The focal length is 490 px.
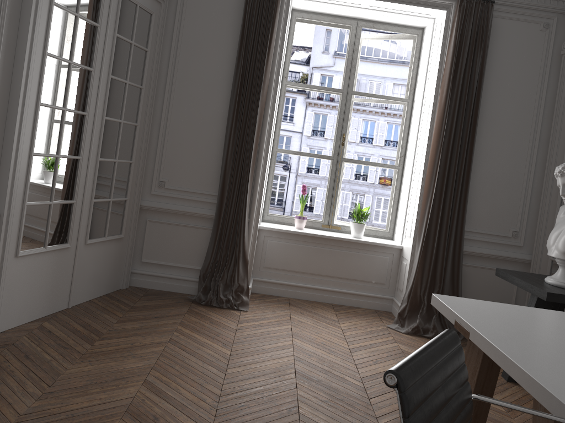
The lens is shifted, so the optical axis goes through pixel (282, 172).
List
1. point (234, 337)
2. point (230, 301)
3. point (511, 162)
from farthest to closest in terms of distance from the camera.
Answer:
point (511, 162)
point (230, 301)
point (234, 337)

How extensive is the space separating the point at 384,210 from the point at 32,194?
19.4ft

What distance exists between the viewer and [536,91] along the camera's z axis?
4.64 m

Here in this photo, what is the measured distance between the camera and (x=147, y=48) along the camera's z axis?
431 cm

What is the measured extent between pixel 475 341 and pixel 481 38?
330 centimetres

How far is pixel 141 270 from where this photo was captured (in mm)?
4619

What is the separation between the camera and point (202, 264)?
463cm

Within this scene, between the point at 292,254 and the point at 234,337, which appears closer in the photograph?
the point at 234,337

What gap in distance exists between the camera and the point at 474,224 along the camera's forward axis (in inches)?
183

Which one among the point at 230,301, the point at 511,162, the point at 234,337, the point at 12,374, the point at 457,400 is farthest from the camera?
the point at 511,162

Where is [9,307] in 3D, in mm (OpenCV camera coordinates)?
(-1790, 886, 3193)

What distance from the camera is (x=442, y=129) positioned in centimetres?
451

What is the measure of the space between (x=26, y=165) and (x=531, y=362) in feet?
9.88

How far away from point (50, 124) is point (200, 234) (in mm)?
1777

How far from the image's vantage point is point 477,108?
14.8 feet

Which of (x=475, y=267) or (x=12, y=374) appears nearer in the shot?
(x=12, y=374)

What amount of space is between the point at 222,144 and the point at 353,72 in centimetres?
169

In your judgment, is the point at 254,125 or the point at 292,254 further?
the point at 292,254

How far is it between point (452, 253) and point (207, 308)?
2306 millimetres

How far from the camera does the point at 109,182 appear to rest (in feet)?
13.3

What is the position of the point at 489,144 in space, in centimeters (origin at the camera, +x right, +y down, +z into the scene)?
(197, -27, 465)

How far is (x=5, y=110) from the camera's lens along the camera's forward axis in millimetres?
3008

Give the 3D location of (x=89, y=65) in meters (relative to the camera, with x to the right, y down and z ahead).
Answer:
(-1.43, -0.79, 3.62)
